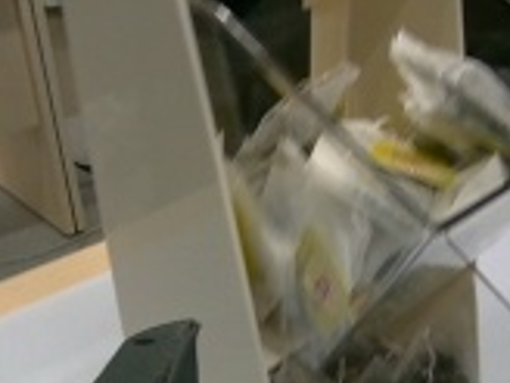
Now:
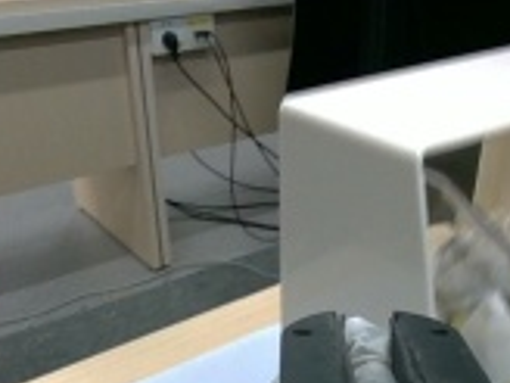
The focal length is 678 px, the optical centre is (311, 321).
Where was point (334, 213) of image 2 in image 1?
[124, 61]
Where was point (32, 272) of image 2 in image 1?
out of view
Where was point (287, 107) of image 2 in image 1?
out of view
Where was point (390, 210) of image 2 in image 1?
[167, 42]
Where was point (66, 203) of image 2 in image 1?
out of view
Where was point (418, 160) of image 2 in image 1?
out of view
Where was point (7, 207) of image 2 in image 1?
out of view
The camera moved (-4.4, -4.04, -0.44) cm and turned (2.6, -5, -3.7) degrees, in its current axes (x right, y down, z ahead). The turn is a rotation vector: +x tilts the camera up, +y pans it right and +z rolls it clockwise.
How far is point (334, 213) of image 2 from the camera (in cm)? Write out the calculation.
Match in image 1: (124, 61)
Lens distortion: small
With the camera's turn undone = (124, 61) rotated by (-2.6, 5, 3.7) degrees = (204, 91)
Shift in x = 204 - 334 = -130 px
Pixels from centre = 204 - 311 = -107 px
Depth = (focal length * move right - pixels from centre * move ahead) / shift = (678 * (-4.4) - (-107) * (-0.44)) / (-130) = (-2983.2 - 47.08) / (-130) = -3030.28 / (-130) = 23.3 cm
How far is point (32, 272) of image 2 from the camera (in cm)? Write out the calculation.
Match in image 1: out of view, so can't triangulate
Estimated depth ~ 188.7 cm
